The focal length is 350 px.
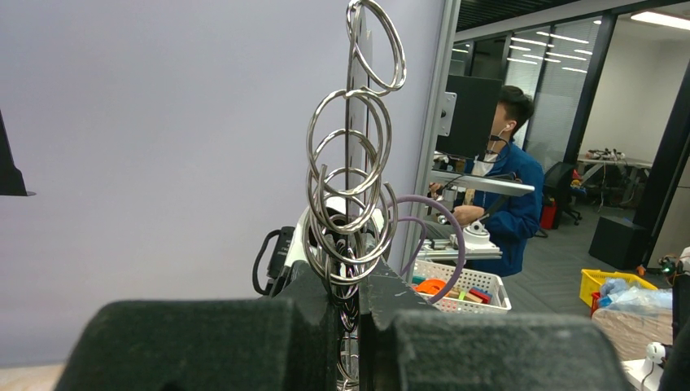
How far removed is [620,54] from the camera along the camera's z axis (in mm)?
4111

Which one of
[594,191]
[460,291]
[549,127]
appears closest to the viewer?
[460,291]

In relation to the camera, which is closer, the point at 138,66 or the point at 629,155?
the point at 138,66

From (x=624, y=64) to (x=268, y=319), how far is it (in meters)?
5.505

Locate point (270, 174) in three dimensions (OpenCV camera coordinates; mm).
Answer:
(-178, -46, 782)

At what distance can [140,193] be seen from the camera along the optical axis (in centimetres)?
72.9

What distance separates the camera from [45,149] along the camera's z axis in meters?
0.666

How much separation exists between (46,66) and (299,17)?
1.534ft

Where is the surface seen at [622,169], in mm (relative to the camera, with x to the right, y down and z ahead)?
(3589, -352, 4595)

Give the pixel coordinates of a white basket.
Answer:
(443,271)

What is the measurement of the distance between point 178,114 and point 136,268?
35.3 centimetres

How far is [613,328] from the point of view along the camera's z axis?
78.95 inches

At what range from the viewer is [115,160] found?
0.699m

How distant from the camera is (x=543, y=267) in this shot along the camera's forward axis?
3.220 metres

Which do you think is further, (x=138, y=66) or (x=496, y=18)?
(x=496, y=18)

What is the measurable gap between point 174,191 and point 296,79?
0.351m

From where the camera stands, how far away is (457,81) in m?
0.917

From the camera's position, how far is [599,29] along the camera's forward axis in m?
3.980
